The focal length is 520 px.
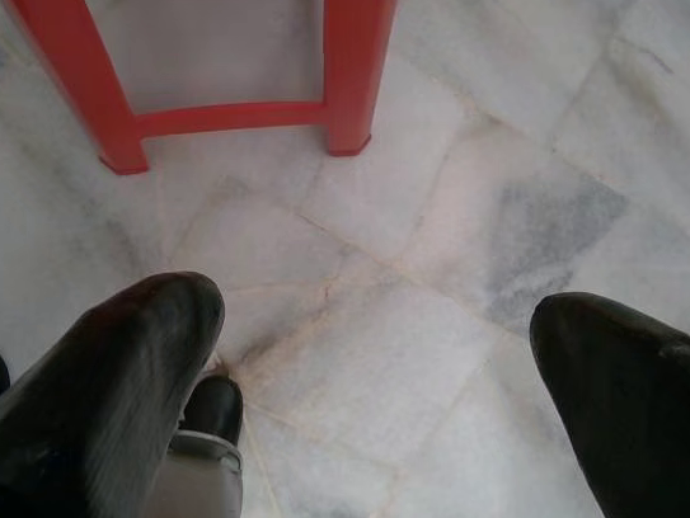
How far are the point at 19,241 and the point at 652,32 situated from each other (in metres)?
0.920

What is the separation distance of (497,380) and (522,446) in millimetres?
93

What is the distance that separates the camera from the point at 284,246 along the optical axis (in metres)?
0.649

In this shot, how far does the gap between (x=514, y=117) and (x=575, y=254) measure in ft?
0.680

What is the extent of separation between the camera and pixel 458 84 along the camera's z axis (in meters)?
0.706

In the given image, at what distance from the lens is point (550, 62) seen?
0.733 metres

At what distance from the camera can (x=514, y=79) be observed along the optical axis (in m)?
0.721

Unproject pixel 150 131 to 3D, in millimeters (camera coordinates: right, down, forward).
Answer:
(-211, -138, 544)

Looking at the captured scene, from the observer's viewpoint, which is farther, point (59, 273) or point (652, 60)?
point (652, 60)

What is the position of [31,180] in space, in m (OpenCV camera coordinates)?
(-0.390, -0.097, 0.615)

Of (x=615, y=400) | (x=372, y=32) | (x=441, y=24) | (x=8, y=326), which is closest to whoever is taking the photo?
(x=615, y=400)

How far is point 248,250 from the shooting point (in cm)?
64.2

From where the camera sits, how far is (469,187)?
2.273 feet

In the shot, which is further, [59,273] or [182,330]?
[59,273]

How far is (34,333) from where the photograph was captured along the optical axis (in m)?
0.598

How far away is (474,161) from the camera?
2.290 ft

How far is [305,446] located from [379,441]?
9.4 cm

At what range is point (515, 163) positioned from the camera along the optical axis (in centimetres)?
70.7

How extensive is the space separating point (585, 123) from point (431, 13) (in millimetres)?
266

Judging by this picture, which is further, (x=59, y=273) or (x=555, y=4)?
(x=555, y=4)

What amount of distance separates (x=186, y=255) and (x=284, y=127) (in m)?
0.208

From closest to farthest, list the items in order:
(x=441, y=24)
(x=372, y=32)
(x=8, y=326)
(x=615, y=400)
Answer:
(x=615, y=400)
(x=372, y=32)
(x=8, y=326)
(x=441, y=24)

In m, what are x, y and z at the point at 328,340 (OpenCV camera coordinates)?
(-0.023, 0.105, 0.644)
